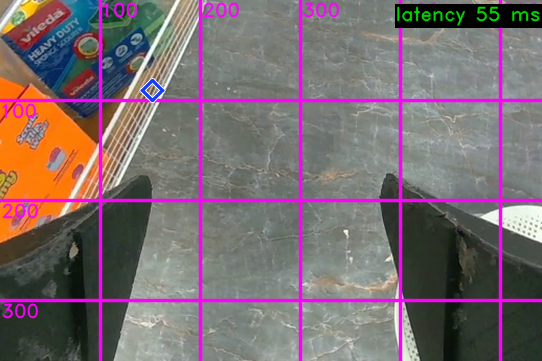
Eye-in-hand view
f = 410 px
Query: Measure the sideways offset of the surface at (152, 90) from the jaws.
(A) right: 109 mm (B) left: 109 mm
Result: (B) left: 109 mm
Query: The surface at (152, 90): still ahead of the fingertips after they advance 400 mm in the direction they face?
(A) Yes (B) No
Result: (B) No
